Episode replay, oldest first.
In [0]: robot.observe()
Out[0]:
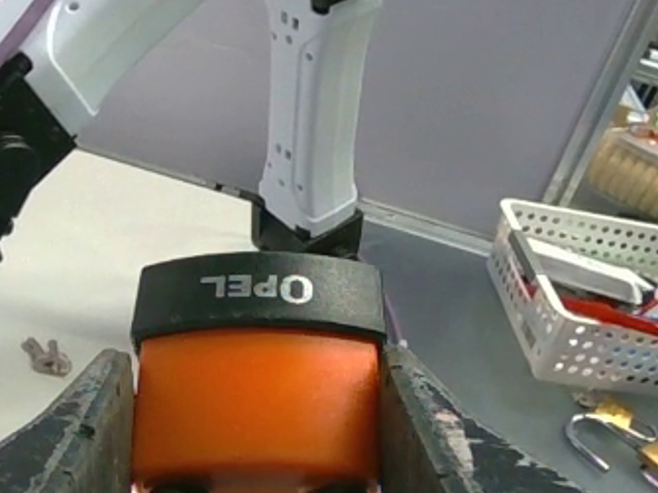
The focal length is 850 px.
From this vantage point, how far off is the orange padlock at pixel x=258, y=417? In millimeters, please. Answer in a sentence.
It's roughly 136 millimetres from the lens.
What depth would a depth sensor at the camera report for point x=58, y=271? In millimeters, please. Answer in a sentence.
That's 748 millimetres.
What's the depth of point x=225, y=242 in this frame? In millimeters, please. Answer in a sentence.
I'd say 866 millimetres.
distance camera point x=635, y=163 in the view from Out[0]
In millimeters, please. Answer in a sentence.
That's 1093 millimetres.
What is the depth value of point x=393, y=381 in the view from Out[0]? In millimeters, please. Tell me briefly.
Somewhere near 125 millimetres.
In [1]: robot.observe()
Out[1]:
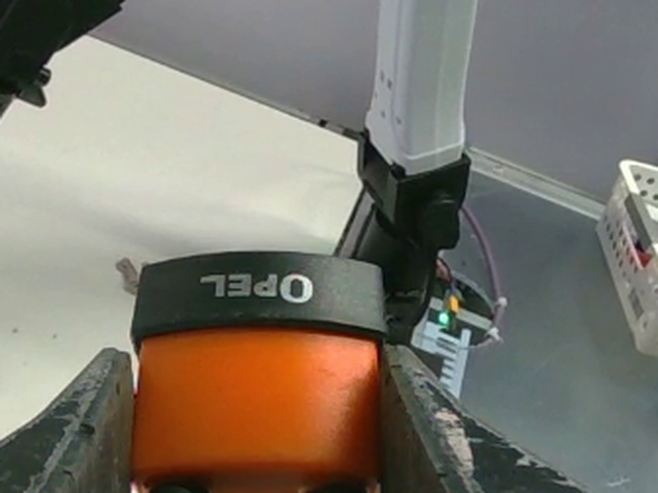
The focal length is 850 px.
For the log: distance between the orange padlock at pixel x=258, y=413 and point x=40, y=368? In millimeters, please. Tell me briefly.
About 465 millimetres, straight-line.
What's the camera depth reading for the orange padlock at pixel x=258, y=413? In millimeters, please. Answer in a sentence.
It's roughly 136 millimetres from the lens.
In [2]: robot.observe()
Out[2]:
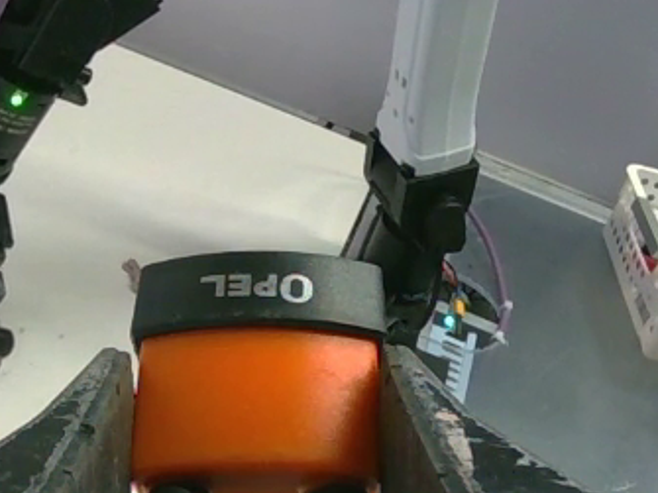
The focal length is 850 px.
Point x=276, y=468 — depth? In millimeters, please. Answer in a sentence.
I'd estimate 132 millimetres.
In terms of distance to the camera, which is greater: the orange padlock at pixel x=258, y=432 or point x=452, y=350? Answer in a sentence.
Point x=452, y=350 is farther.
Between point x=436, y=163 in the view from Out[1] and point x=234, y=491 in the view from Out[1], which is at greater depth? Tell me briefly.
Point x=436, y=163 in the view from Out[1], I'd say.
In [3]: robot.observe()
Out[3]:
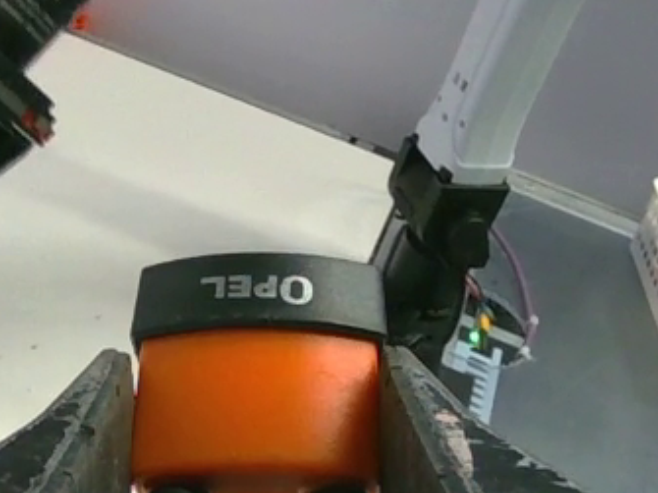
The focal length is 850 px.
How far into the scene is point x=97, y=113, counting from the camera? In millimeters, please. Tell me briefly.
Roughly 839 millimetres.
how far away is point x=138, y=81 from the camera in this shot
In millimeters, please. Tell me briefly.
Somewhere near 913 millimetres.
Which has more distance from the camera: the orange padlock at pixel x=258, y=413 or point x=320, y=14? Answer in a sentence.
It's point x=320, y=14.
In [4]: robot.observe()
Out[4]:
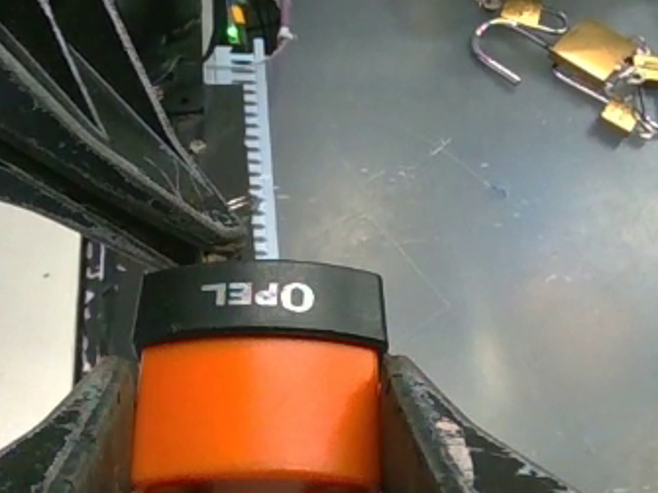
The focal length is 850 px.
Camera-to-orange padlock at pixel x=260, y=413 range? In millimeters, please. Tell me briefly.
Maybe 112 millimetres.
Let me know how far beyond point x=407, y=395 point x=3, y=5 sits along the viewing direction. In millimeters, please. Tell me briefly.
Just about 49 millimetres.
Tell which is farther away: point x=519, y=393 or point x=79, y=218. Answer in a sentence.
I'd go with point x=519, y=393.
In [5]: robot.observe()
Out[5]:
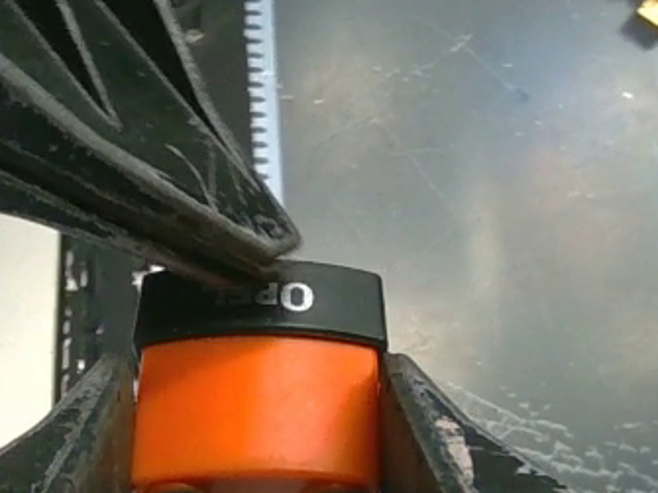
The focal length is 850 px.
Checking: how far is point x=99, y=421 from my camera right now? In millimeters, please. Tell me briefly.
Roughly 108 millimetres from the viewpoint.
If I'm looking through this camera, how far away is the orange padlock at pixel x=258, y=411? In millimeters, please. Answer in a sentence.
The camera is 135 millimetres from the orange padlock at pixel x=258, y=411.
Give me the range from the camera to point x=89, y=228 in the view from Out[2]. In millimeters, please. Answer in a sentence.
It's about 685 millimetres away.
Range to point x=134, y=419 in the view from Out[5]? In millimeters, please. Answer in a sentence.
Its depth is about 133 millimetres.
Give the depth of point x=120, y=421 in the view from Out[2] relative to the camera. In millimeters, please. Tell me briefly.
Around 123 millimetres.
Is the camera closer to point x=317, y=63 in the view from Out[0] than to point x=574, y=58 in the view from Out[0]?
yes
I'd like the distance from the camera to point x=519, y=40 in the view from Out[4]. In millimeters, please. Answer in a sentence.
The depth is 719 millimetres.
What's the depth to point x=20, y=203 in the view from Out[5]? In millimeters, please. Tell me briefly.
121 millimetres or so.
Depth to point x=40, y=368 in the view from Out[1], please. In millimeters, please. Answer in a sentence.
It's roughly 560 millimetres from the lens.
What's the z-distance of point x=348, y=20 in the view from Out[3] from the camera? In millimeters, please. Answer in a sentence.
It's about 952 millimetres away.
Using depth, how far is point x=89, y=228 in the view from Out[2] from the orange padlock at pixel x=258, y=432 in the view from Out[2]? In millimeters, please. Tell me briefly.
roughly 583 millimetres
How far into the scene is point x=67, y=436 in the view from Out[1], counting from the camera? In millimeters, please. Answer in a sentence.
It's about 101 millimetres away.
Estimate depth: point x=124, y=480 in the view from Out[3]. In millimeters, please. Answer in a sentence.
It's 126 millimetres away.
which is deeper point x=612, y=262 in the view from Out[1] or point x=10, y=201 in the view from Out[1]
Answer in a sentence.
That's point x=612, y=262 in the view from Out[1].
